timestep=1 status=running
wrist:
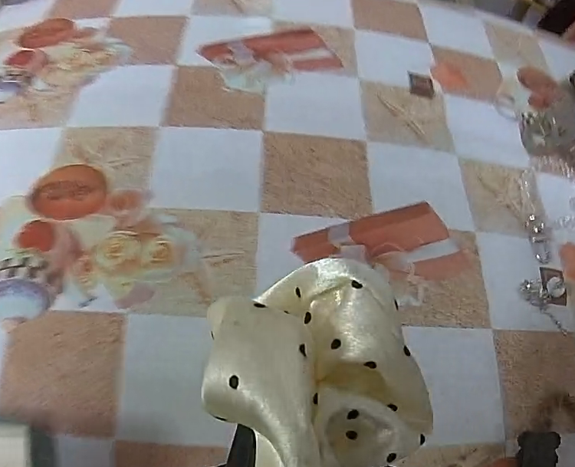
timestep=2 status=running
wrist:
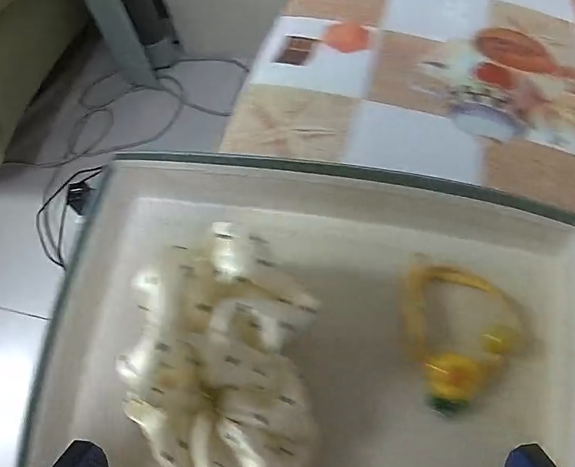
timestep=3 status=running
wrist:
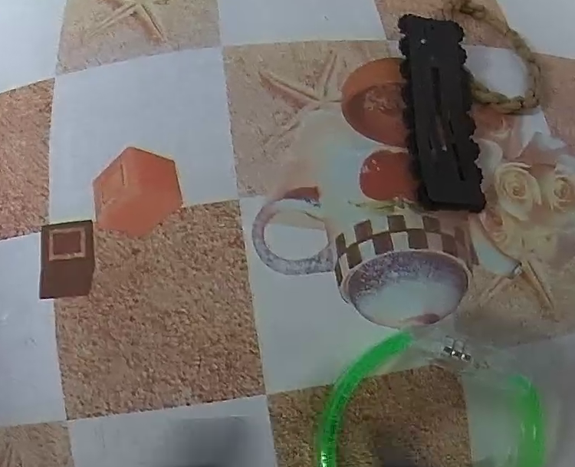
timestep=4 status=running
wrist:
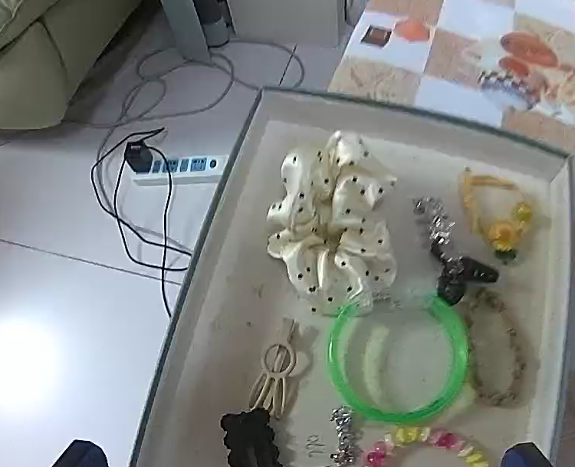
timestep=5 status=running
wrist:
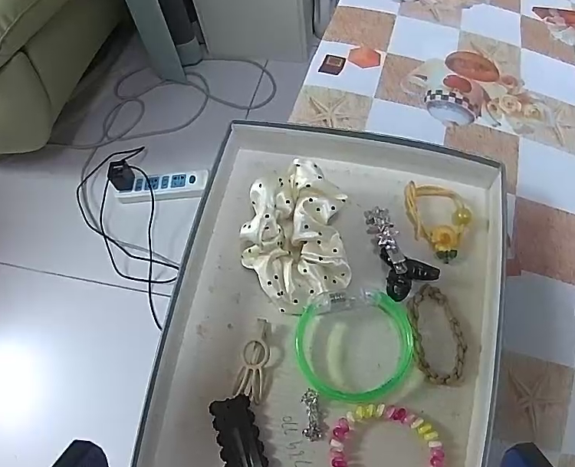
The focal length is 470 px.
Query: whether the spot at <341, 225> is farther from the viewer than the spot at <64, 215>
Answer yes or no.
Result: No.
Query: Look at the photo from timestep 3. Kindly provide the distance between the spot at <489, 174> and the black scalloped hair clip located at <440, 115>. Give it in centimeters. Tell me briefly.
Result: About 3.0 centimeters, straight-line.
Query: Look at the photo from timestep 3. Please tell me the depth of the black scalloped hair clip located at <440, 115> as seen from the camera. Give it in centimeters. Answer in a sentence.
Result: I'd say 16.6 centimeters.
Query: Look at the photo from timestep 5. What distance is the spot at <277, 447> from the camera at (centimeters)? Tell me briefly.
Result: 27.8 centimeters from the camera.
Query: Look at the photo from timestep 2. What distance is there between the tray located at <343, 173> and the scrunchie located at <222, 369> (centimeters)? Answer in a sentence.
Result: I get 9.1 centimeters.
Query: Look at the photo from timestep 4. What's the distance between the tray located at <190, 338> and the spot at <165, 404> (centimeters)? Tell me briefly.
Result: 4.1 centimeters
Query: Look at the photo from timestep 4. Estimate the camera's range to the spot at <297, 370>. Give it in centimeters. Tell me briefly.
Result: Estimated at 25.3 centimeters.
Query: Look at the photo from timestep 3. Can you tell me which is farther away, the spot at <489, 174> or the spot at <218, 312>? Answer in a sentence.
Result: The farther one is the spot at <489, 174>.
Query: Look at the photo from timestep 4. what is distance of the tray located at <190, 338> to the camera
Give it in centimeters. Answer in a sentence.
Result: That's 26.5 centimeters.
